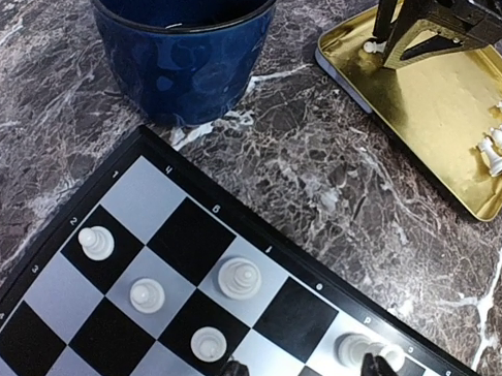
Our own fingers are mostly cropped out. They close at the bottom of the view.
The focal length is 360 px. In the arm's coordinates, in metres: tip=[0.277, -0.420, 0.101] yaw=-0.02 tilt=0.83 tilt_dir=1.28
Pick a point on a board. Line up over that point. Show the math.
Board: pixel (71, 361)
Where the gripper would land: (265, 353)
Error right in the picture ≈ -0.092 m
Error up in the picture ≈ -0.011 m
Picture right, in the arm's axes = (cos(yaw), sin(yaw)) = (cos(-0.02), sin(-0.02)) = (1.000, -0.020)
Picture up, in the arm's axes = (-sin(yaw), cos(yaw)) = (0.020, 1.000)
Move = error right × picture right + error up × picture up = -0.092 × (1.000, -0.020) + (-0.011) × (0.020, 1.000) = (-0.092, -0.009) m
New position = tip + move = (0.277, -0.420) + (-0.092, -0.009) = (0.185, -0.429) m
Distance to move = √((-0.092)² + (-0.009)²) = 0.092 m
Lined up already (within 0.02 m)? 0.092 ≥ 0.02, so no
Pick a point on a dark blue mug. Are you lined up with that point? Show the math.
Dark blue mug: pixel (184, 4)
Where the gripper would land: (265, 353)
Error right in the picture ≈ -0.061 m
Error up in the picture ≈ 0.193 m
Picture right, in the arm's axes = (cos(yaw), sin(yaw)) = (cos(-0.02), sin(-0.02)) = (1.000, -0.020)
Picture up, in the arm's axes = (-sin(yaw), cos(yaw)) = (0.020, 1.000)
Move = error right × picture right + error up × picture up = -0.061 × (1.000, -0.020) + 0.193 × (0.020, 1.000) = (-0.057, 0.194) m
New position = tip + move = (0.277, -0.420) + (-0.057, 0.194) = (0.220, -0.226) m
Distance to move = √((-0.057)² + 0.194²) = 0.202 m
Lined up (within 0.02 m)? 0.202 ≥ 0.02, so no
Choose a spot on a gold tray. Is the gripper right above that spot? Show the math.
Gold tray: pixel (434, 102)
Where the gripper would land: (265, 353)
Error right in the picture ≈ 0.128 m
Error up in the picture ≈ 0.169 m
Picture right, in the arm's axes = (cos(yaw), sin(yaw)) = (cos(-0.02), sin(-0.02)) = (1.000, -0.020)
Picture up, in the arm's axes = (-sin(yaw), cos(yaw)) = (0.020, 1.000)
Move = error right × picture right + error up × picture up = 0.128 × (1.000, -0.020) + 0.169 × (0.020, 1.000) = (0.131, 0.166) m
New position = tip + move = (0.277, -0.420) + (0.131, 0.166) = (0.408, -0.254) m
Distance to move = √(0.131² + 0.166²) = 0.211 m
Lined up (within 0.02 m)? 0.211 ≥ 0.02, so no
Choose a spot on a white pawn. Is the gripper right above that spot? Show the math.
White pawn: pixel (96, 241)
Where the gripper would land: (265, 353)
Error right in the picture ≈ -0.080 m
Error up in the picture ≈ 0.045 m
Picture right, in the arm's axes = (cos(yaw), sin(yaw)) = (cos(-0.02), sin(-0.02)) = (1.000, -0.020)
Picture up, in the arm's axes = (-sin(yaw), cos(yaw)) = (0.020, 1.000)
Move = error right × picture right + error up × picture up = -0.080 × (1.000, -0.020) + 0.045 × (0.020, 1.000) = (-0.079, 0.047) m
New position = tip + move = (0.277, -0.420) + (-0.079, 0.047) = (0.198, -0.373) m
Distance to move = √((-0.079)² + 0.047²) = 0.092 m
Lined up (within 0.02 m)? 0.092 ≥ 0.02, so no
